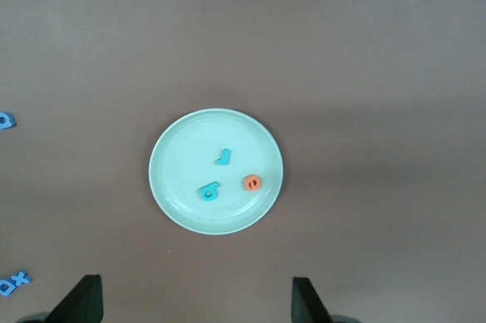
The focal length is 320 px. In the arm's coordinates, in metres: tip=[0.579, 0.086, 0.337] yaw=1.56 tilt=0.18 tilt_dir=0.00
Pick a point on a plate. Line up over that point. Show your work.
Plate: at (205, 156)
Where the gripper would land: (211, 142)
Gap right in the picture ≈ -0.009 m
Gap up in the picture ≈ -0.023 m
Picture right, in the arm's axes = (cos(yaw), sin(yaw)) = (cos(1.56), sin(1.56)) = (0.011, 1.000)
Picture up, in the arm's axes = (-sin(yaw), cos(yaw)) = (-1.000, 0.011)
Move = gap right × picture right + gap up × picture up = -0.009 × (0.011, 1.000) + (-0.023) × (-1.000, 0.011) = (0.023, -0.009) m
Goal = tip + move = (0.579, 0.086) + (0.023, -0.009) = (0.602, 0.077) m
Length of the move = √(0.023² + (-0.009)²) = 0.025 m
Lined up before moving (within 0.02 m)? 0.025 ≥ 0.02, so no
